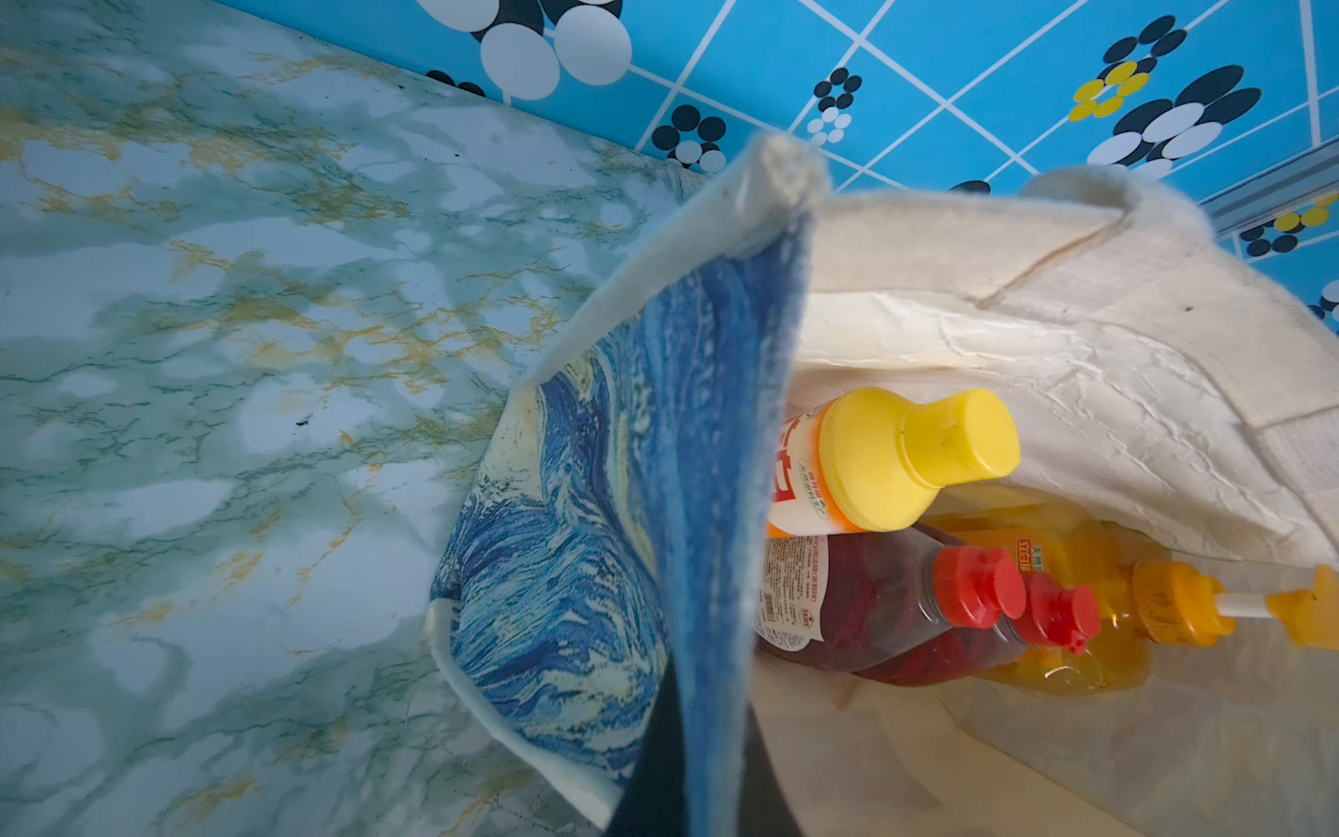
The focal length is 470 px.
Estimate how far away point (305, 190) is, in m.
0.284
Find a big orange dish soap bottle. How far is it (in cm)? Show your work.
Location: (872, 451)
Edge pixels: (888, 390), (896, 529)
Apparent size = √((896 − 888)² + (529 − 390)²) = 139 px
Real size ≈ 5.2 cm
Depth = focal length × real size ÷ apparent size = 470 × 5.2 ÷ 139 = 17.6 cm
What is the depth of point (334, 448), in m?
0.258
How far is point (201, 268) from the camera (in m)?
0.251
